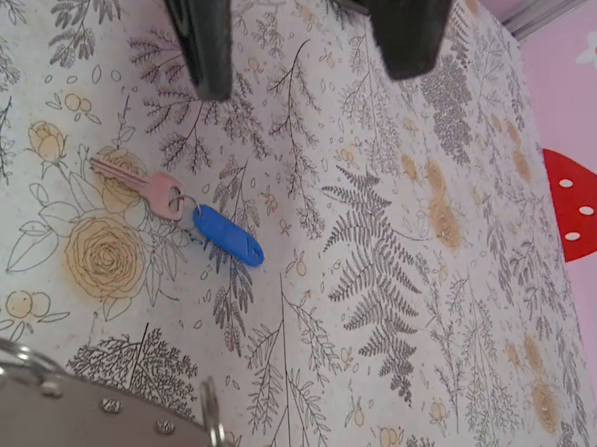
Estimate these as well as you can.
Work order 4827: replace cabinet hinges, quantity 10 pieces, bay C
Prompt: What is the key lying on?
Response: The key is lying on a surface with a botanical print.

Prompt: Is pixel [447, 403] at less than 200 millimeters from the camera? Yes or no?
Response: No.

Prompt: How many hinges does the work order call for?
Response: 10 pieces

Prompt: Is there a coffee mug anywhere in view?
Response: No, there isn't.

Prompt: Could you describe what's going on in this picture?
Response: A key with a plastic tag lies on a pale surface printed with line drawings of ferns, leaves and orange-tinted flowers. Two dark gripper fingers reach in from the top, and part of a grey object with a shiny metal rim shows at the bottom left. On the right there is a pink area with a red shape that has white spots.

Prompt: Work out how far the keys at pixel [229, 237] is from pixel [95, 279]. I need it in mm.
Response: Around 77 millimeters.

Prompt: Pick the nearer of the keys at pixel [229, 237] and pixel [95, 279].
Response: Pixel [95, 279].

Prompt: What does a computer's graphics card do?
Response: It renders the images and video that are shown on the screen.

